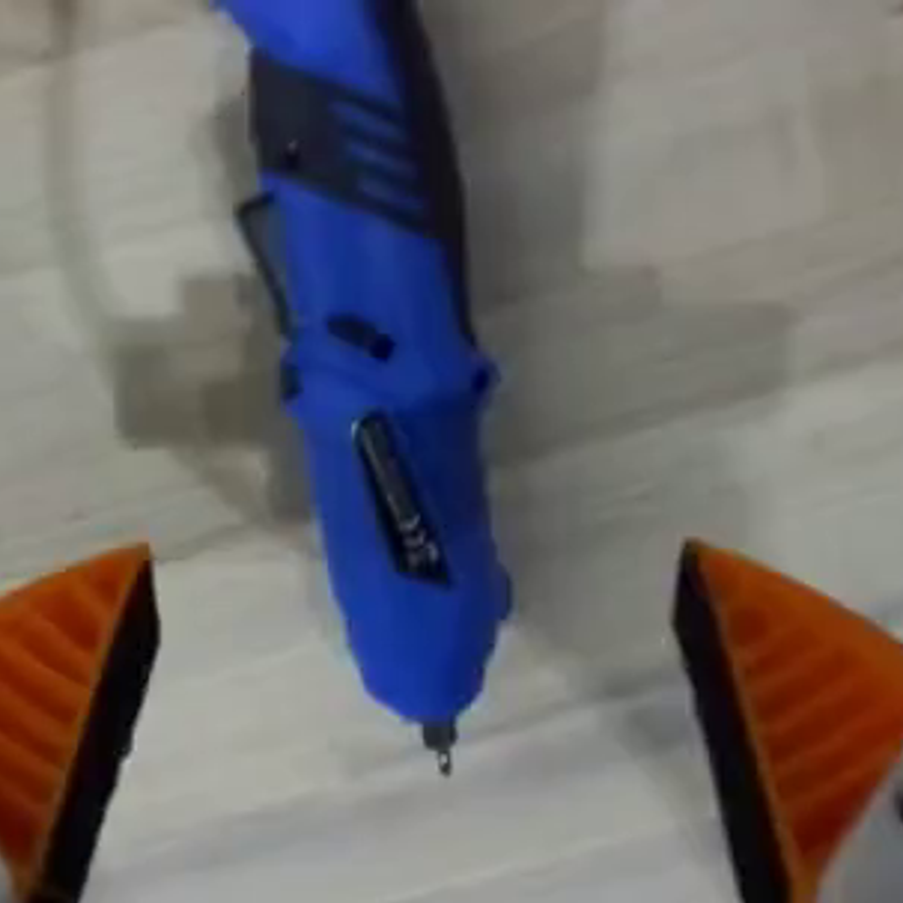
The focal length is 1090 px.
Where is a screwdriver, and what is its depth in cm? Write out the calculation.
Location: (376, 391)
Edges: (280, 395), (486, 361)
Apparent size = √((486 − 280)² + (395 − 361)²) = 209 px
Real size ≈ 5.3 cm
Distance = focal length × real size / apparent size = 1090 × 5.3 / 209 = 27.6 cm
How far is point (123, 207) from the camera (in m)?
0.286
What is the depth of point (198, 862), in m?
0.368
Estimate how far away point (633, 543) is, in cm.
33.5
